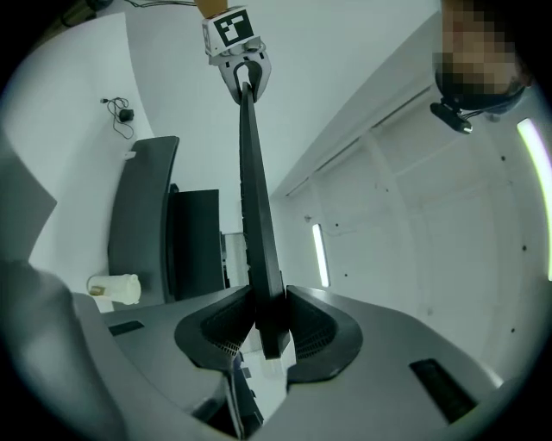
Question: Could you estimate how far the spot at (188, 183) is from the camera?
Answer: Around 2.17 m.

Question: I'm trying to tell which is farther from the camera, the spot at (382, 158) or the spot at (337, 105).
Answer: The spot at (382, 158).

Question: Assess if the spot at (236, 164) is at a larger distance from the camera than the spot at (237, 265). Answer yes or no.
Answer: No.

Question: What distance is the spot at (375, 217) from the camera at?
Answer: Around 2.00 m.

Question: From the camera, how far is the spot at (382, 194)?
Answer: Around 1.86 m.

